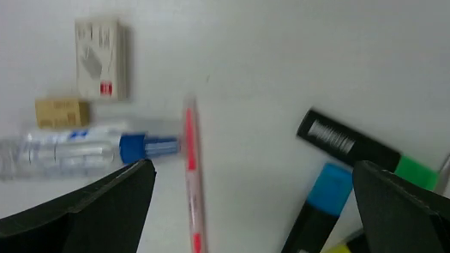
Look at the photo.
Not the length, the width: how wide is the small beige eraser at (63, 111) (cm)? 2.3 cm
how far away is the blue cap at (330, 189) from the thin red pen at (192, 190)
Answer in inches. 4.0 in
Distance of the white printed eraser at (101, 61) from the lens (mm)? 232 mm
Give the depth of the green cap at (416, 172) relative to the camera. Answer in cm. 23.8 cm
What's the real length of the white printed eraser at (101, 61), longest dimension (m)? 0.057 m
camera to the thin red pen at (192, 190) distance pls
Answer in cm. 25.7 cm
